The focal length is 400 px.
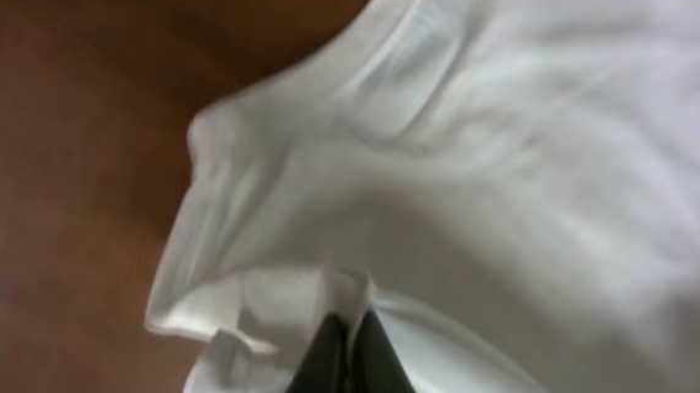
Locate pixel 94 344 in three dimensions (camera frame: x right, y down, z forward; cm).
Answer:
(-10.4, 6.0, 16.4)

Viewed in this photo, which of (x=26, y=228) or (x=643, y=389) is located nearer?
(x=26, y=228)

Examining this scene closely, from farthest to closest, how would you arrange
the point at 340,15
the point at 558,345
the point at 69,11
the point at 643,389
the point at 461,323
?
the point at 643,389 → the point at 558,345 → the point at 461,323 → the point at 340,15 → the point at 69,11

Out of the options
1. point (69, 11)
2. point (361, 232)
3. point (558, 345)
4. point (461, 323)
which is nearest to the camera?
point (69, 11)

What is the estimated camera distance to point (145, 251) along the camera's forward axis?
164mm

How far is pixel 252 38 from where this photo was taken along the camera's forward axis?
16.4 centimetres

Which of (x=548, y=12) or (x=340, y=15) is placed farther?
(x=548, y=12)

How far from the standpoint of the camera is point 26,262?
151 mm

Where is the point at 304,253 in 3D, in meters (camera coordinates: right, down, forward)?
(-0.021, 0.026, 0.186)

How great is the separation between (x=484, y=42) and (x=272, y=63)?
0.109m

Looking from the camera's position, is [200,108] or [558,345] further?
[558,345]

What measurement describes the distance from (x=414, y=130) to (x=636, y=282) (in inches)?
7.44

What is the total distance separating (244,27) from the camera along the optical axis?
0.530ft

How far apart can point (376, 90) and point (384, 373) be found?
0.479ft

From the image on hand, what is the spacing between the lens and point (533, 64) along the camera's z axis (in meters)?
0.215

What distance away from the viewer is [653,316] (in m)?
0.268

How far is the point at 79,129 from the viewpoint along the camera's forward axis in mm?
148

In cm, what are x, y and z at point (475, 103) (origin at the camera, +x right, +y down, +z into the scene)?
(6.5, -4.8, 20.6)

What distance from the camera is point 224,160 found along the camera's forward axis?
0.553 feet

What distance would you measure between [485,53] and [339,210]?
110mm

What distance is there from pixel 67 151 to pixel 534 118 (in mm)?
221

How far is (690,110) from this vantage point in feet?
0.815

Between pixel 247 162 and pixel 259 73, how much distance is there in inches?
1.48
